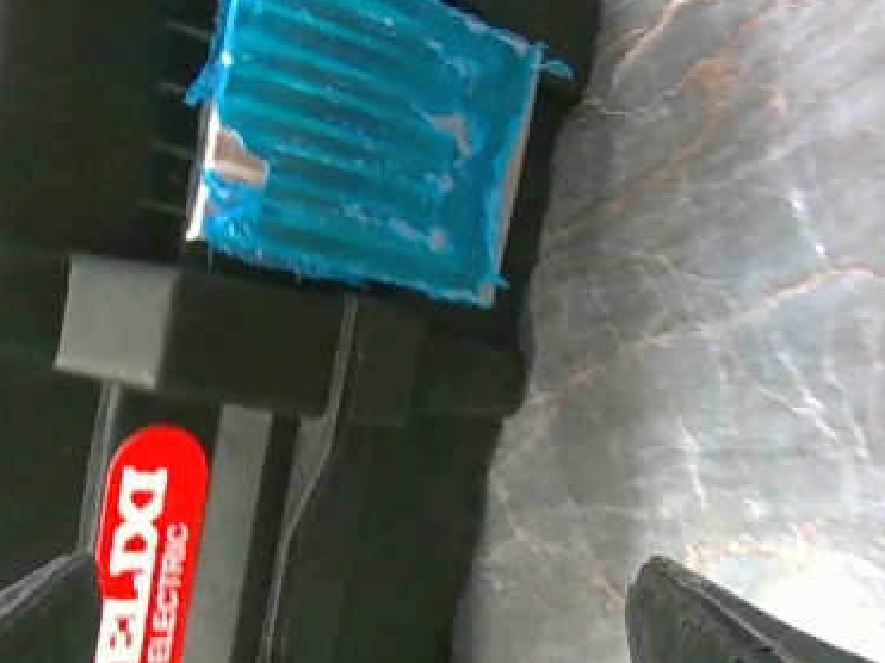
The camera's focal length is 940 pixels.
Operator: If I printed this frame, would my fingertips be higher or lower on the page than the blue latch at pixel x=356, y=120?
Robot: lower
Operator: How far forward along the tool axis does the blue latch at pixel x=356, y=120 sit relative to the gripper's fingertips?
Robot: 0.107 m
